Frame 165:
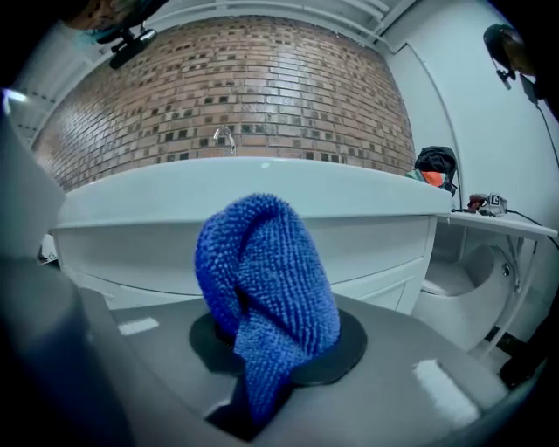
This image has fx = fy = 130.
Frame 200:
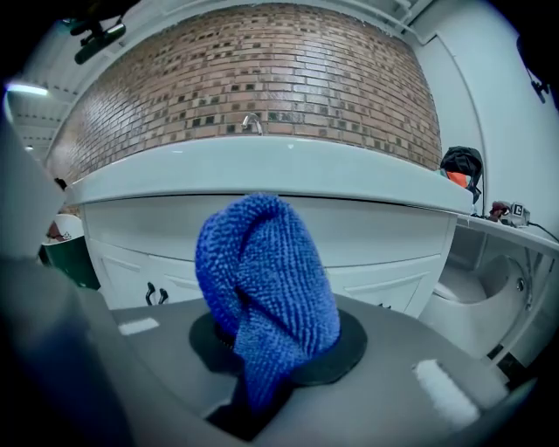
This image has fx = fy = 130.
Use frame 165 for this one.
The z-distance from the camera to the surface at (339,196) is 0.107 meters.
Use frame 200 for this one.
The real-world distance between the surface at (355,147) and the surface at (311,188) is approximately 0.061 meters.
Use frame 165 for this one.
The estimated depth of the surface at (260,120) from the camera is 0.537 meters.
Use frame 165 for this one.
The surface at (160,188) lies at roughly 0.080 meters from the camera.
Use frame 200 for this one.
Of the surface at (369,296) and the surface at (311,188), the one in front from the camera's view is the surface at (311,188).
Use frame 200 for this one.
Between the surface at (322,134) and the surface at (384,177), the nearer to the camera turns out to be the surface at (384,177).
